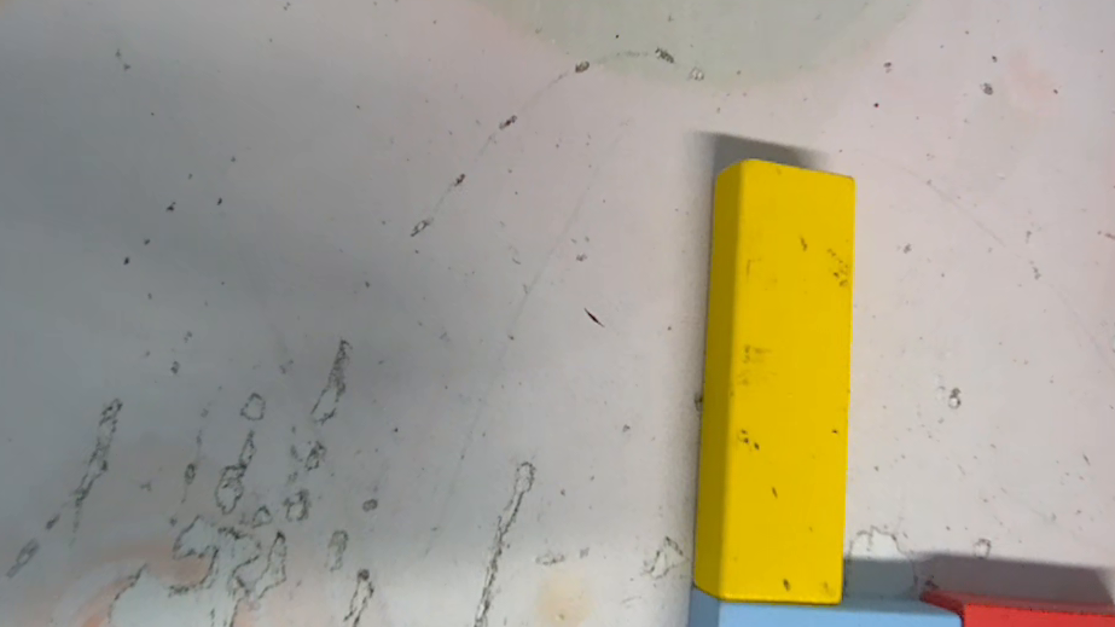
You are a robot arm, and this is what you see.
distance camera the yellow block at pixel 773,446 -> 17.7 centimeters
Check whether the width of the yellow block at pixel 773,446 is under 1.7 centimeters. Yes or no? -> no
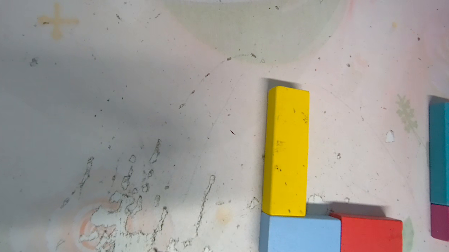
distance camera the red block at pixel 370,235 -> 18.9 centimeters
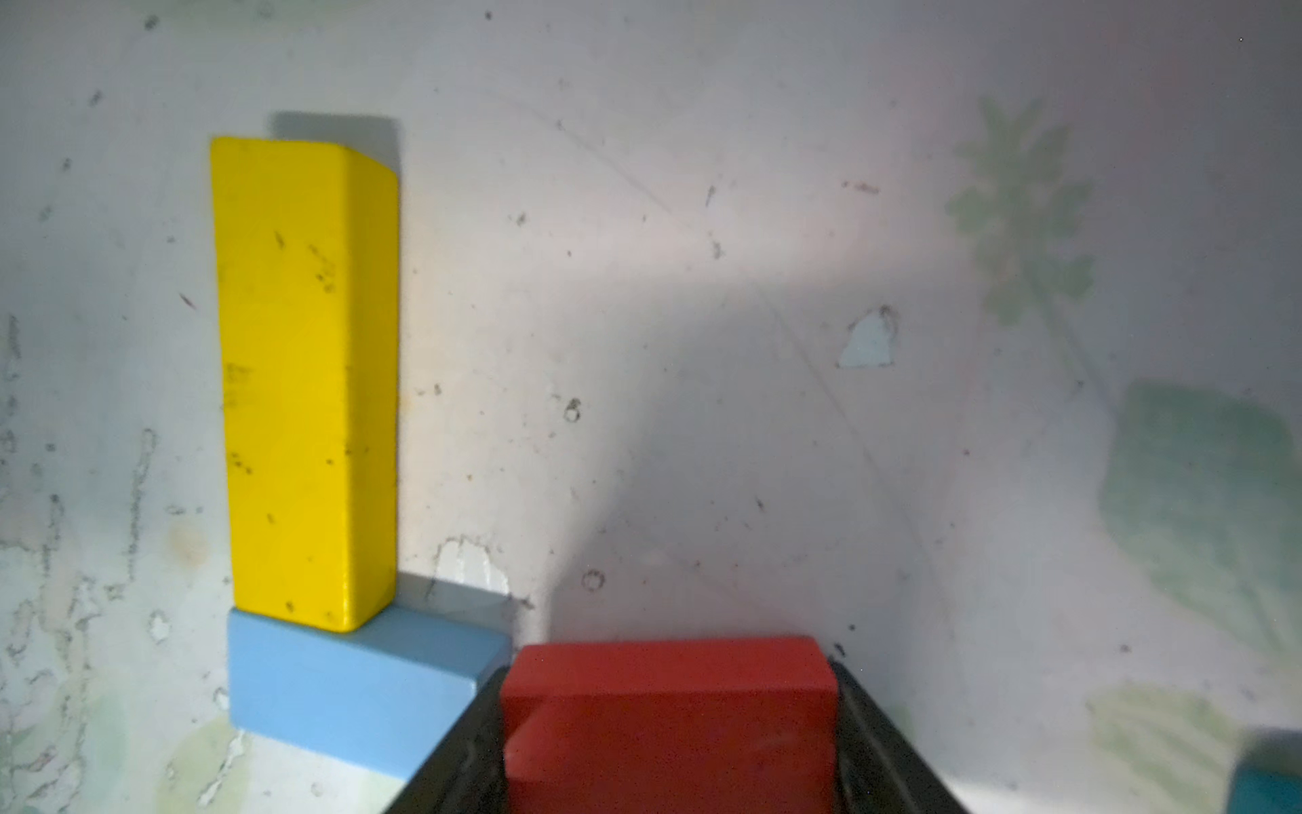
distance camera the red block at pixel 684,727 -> 8.1 centimeters
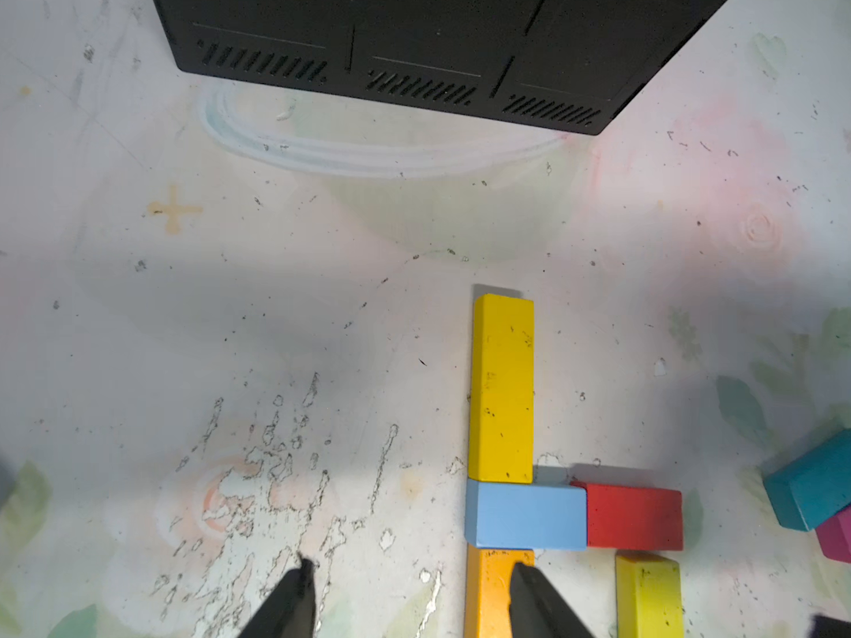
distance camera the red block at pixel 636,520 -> 20.4 centimeters
